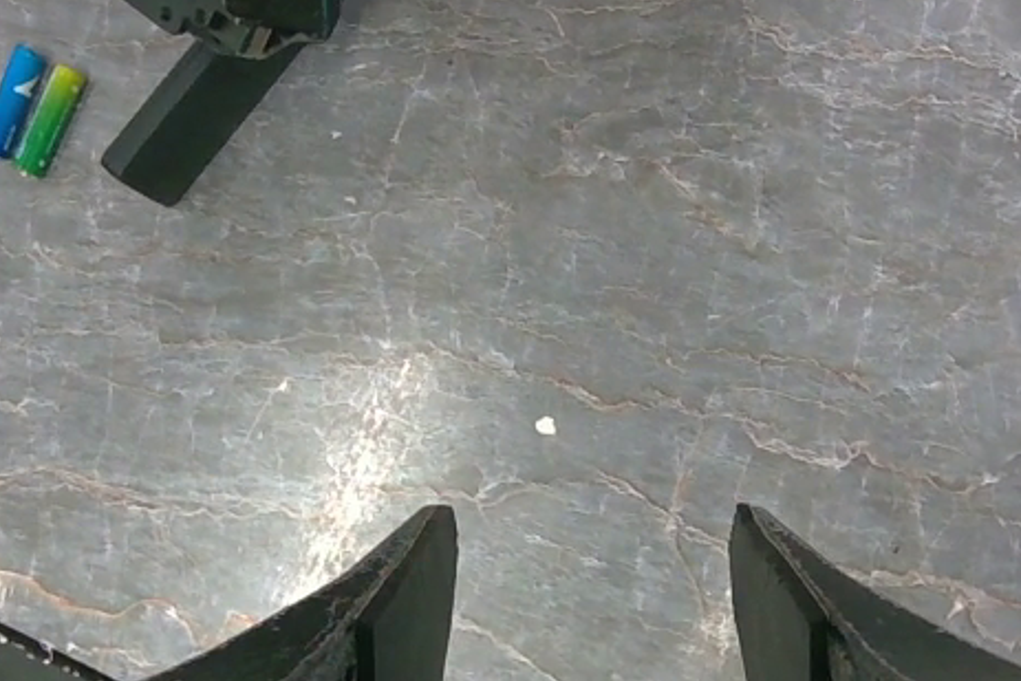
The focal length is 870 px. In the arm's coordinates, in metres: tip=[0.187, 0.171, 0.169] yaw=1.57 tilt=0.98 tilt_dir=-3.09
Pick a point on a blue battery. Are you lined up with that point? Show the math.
Blue battery: at (5, 117)
Going straight down, the gripper lands at: (628, 516)
Gap right in the image ≈ -0.233 m
Gap up in the image ≈ 0.153 m
Image right, in the arm's axes = (cos(yaw), sin(yaw)) = (cos(1.57), sin(1.57)) = (0.001, 1.000)
Image up, in the arm's axes = (-sin(yaw), cos(yaw)) = (-1.000, 0.001)
Move = gap right × image right + gap up × image up = -0.233 × (0.001, 1.000) + 0.153 × (-1.000, 0.001) = (-0.153, -0.233) m
Goal = tip + move = (0.187, 0.171) + (-0.153, -0.233) = (0.034, -0.062) m
Distance to move = √((-0.153)² + (-0.233)²) = 0.279 m
Lined up (within 0.02 m)? 0.279 ≥ 0.02, so no
